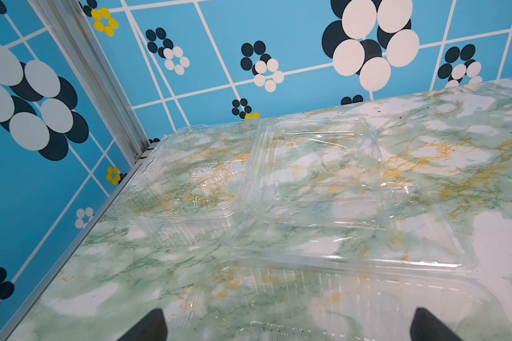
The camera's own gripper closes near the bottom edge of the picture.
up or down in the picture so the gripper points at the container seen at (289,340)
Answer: down
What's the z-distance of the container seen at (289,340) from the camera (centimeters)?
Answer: 18.2 centimetres
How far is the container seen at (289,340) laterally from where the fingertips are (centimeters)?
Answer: right: 0.5 centimetres
